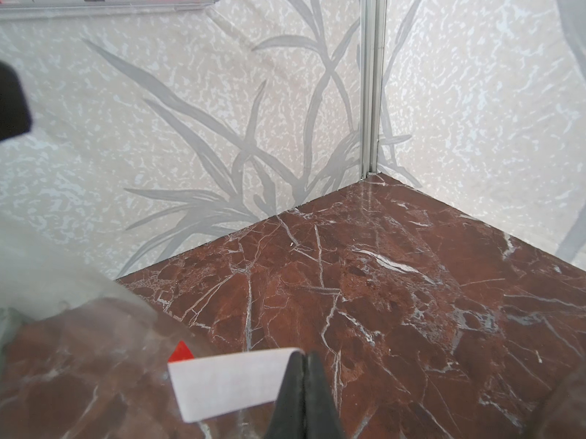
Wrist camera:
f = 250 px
Input: Of the spot at (299, 314) and the spot at (56, 235), which is a longer way from the camera?
(1) the spot at (56, 235)
(2) the spot at (299, 314)
Output: (1)
Input: Of the spot at (303, 209) and the spot at (426, 256), which is a longer way from the camera?
(1) the spot at (303, 209)
(2) the spot at (426, 256)
Output: (1)
Input: Of the spot at (210, 194) and the spot at (510, 72), which is a longer way from the camera?
(1) the spot at (210, 194)
(2) the spot at (510, 72)
Output: (1)
Input: What is the Euclidean distance between the spot at (210, 194) and the spot at (583, 403)?
(1) 54.6 cm
(2) 94.4 cm
Output: (1)
Input: Need depth of the spot at (583, 403) from the camera.
(1) 20.0 cm
(2) 14.1 cm
Output: (1)
Input: Give an estimate of the distance between the spot at (303, 209) and the spot at (426, 256).
(1) 24.0 cm
(2) 46.3 cm
Output: (1)
Input: Please give distance of the spot at (510, 72) from the spot at (56, 235).
(1) 105.1 cm
(2) 152.0 cm
(3) 219.7 cm
(4) 72.7 cm
Output: (4)
